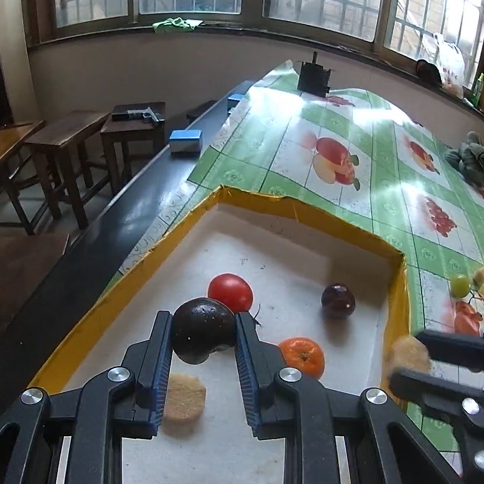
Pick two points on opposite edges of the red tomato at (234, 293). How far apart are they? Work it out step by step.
True size ≈ 3.3 cm
Endpoints: (212, 279), (252, 304)
Size in pixels = √((252 − 212)² + (304 − 279)²) = 47 px
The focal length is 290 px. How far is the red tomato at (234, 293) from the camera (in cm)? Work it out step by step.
Depth = focal length × true size ÷ size in pixels = 290 × 3.3 ÷ 47 = 20.4 cm
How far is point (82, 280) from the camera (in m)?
0.229
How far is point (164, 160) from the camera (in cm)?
35.5
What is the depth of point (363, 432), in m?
0.059
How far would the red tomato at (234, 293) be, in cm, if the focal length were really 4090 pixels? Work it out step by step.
Depth = focal length × true size ÷ size in pixels = 4090 × 3.3 ÷ 47 = 287.2 cm
